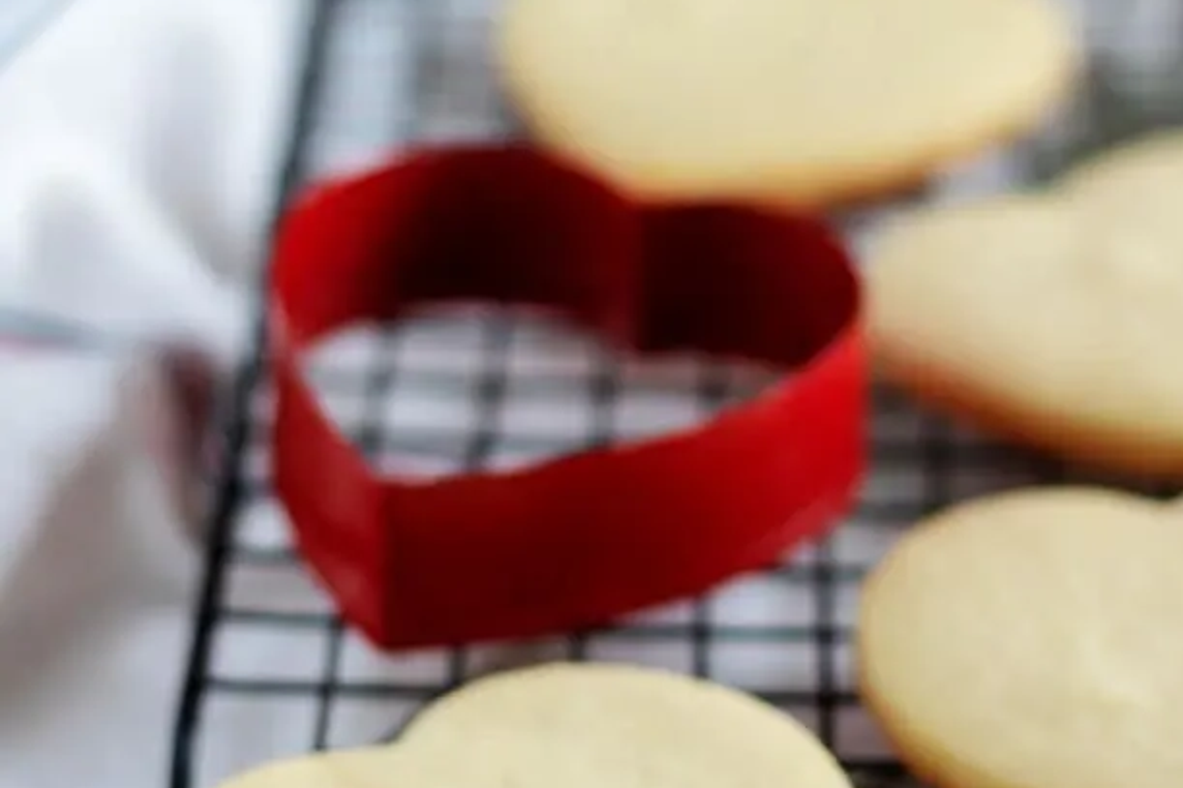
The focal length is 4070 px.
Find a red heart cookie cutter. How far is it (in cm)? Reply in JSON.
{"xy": [585, 496], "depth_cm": 48.7}
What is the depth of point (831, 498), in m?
0.52
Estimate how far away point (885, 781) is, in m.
0.48
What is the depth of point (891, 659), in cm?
47.6
